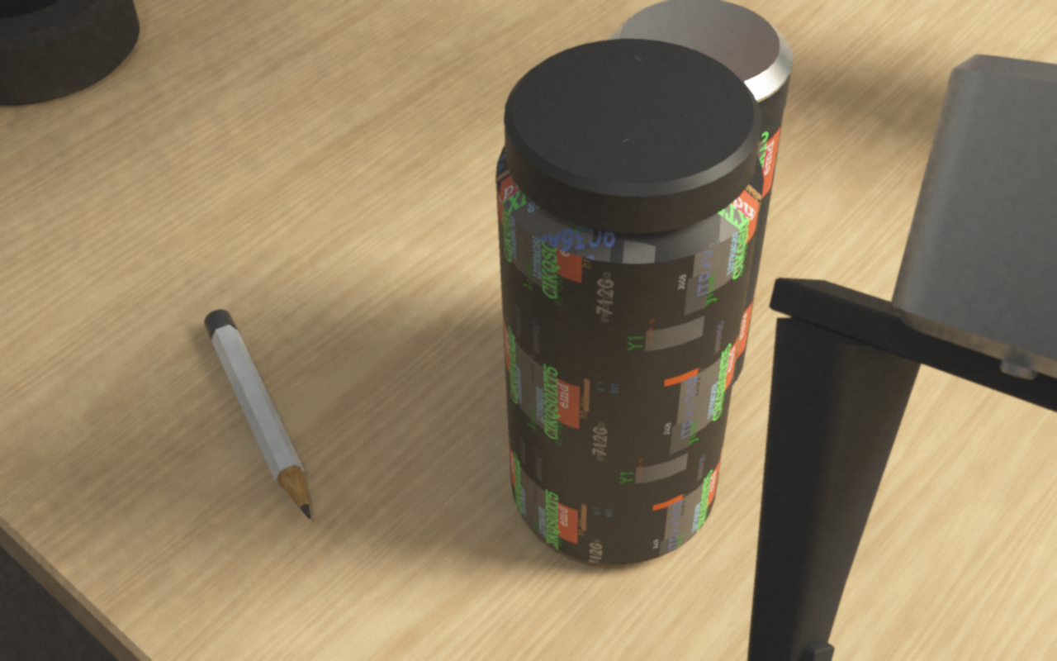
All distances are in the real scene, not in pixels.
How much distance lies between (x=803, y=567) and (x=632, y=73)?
0.140 metres

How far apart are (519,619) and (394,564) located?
1.73 inches

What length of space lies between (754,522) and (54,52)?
36.8 centimetres

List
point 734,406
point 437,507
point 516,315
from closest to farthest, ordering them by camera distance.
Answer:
point 516,315
point 437,507
point 734,406

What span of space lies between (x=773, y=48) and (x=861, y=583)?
6.46 inches

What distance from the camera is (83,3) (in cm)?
54.9

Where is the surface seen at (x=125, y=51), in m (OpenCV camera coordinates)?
(-0.189, -0.130, 0.572)

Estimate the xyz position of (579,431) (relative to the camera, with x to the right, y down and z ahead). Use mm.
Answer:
(14, 28, 333)

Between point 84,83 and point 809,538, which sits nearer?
point 809,538

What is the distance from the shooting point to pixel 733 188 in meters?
0.284

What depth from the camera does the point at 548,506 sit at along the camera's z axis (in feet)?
1.204

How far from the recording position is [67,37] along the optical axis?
54.0 centimetres

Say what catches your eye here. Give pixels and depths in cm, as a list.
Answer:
- jar [623, 289]: 29.0 cm

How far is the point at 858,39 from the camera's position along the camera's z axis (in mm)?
580

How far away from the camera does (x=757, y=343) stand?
447 mm

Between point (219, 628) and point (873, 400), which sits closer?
point (873, 400)

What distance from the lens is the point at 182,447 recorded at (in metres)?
0.418

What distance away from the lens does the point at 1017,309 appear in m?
0.170
